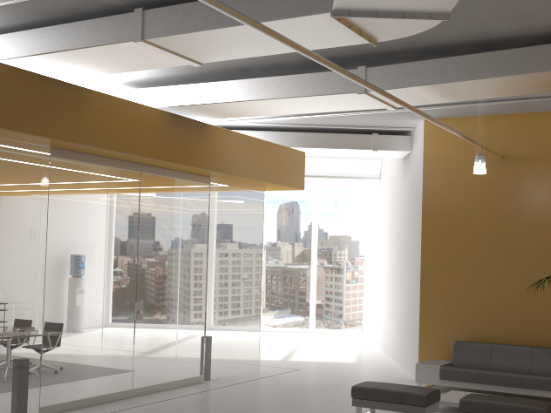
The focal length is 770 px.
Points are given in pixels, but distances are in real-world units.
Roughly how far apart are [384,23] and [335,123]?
284 inches

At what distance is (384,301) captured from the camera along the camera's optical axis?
56.9ft

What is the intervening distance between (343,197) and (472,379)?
10330 millimetres

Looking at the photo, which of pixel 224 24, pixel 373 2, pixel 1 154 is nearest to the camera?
pixel 373 2

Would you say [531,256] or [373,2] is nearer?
[373,2]

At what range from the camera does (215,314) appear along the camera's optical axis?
12.6 meters

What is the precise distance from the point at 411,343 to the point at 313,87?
6181 millimetres

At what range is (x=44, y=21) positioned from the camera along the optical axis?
8482 millimetres

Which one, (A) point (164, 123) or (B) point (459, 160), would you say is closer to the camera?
(A) point (164, 123)

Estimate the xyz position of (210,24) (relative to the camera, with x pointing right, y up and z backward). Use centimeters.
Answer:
(-60, 169, -726)

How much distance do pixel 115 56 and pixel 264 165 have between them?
16.4 ft

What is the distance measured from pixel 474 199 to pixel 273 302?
944 cm

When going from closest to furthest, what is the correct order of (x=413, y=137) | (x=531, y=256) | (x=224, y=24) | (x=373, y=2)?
(x=373, y=2), (x=224, y=24), (x=531, y=256), (x=413, y=137)

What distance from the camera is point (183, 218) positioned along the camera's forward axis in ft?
38.9

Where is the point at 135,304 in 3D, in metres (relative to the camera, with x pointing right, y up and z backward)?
(-1.97, -1.38, -10.88)

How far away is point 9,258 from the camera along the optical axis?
351 inches

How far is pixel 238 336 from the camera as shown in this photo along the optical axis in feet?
43.1

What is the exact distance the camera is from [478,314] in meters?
12.7

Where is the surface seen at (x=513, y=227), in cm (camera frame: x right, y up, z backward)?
(388, -35, -1254)

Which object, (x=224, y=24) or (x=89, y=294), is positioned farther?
(x=89, y=294)

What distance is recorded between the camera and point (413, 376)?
13535 millimetres

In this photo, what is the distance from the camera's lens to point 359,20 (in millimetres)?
6831

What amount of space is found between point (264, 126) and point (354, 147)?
5.72 ft
